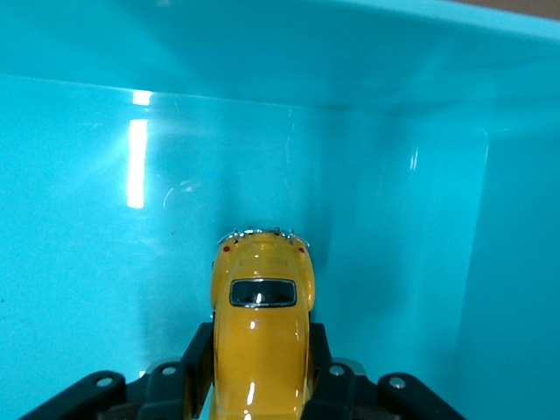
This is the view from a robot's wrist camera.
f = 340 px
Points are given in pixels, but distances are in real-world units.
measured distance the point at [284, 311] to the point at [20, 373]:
13 cm
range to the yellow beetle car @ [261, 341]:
13 cm
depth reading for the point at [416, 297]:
20 cm
